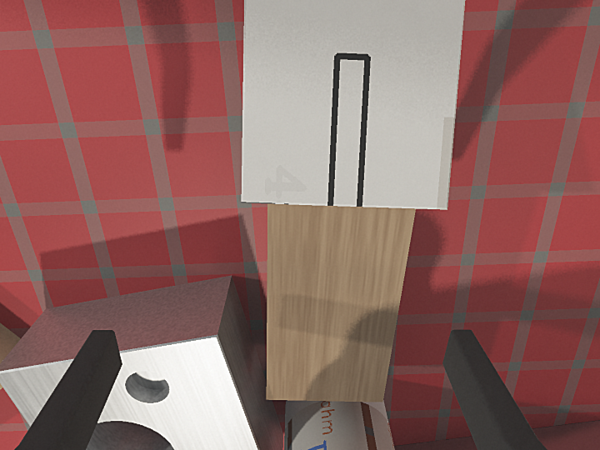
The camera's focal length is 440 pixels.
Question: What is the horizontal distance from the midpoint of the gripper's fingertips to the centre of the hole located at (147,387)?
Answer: 6 cm

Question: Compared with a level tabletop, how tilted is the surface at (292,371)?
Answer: 0 deg

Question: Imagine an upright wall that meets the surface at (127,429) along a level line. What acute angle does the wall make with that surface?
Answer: 0 deg

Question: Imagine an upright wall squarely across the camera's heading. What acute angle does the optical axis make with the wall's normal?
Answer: 64 deg

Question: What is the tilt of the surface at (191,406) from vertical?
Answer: 90 deg

